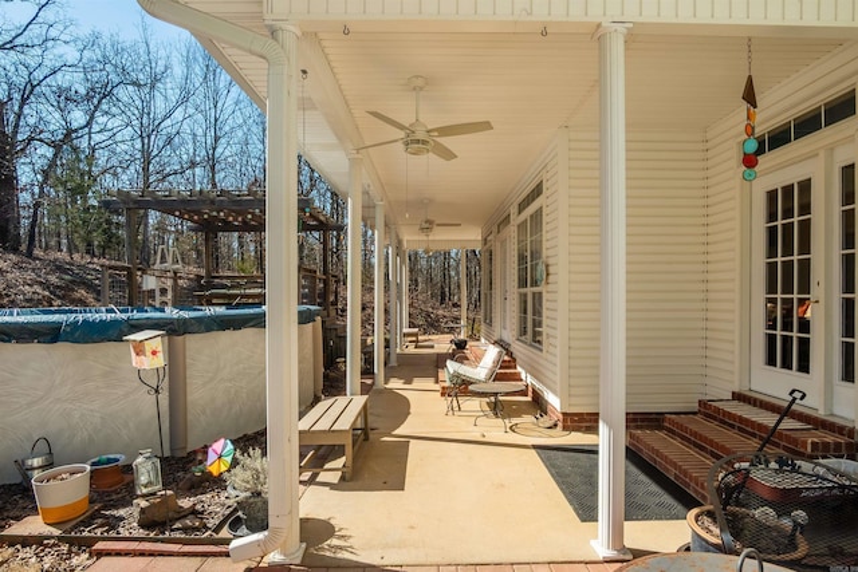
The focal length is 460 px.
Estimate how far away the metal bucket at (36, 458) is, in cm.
342.4
